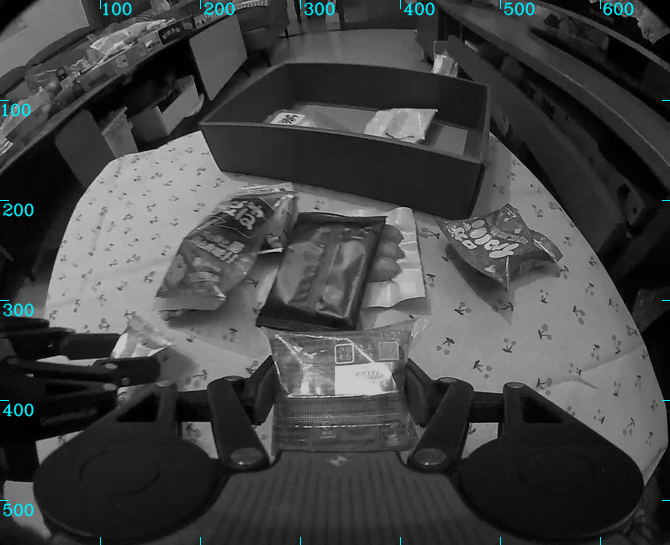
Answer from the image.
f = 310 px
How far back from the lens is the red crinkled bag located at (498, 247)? It's 22.1 centimeters away.
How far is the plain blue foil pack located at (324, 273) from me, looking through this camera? It's about 22.0 centimeters away.
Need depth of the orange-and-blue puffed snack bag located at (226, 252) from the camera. About 23.0 centimeters.
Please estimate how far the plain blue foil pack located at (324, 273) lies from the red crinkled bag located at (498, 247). roughly 13.6 centimeters
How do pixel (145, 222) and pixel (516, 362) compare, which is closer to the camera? It looks like pixel (516, 362) is nearer.
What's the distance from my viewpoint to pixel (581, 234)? It's roughly 24.6 centimeters from the lens.
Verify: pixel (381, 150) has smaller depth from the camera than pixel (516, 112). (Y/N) Y
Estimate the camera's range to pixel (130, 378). Depth: 14.7 centimeters.
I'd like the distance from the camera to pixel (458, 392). Depth: 8.5 centimeters.
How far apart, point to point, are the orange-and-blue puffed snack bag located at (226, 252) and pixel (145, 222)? I'd say 16.1 centimeters.
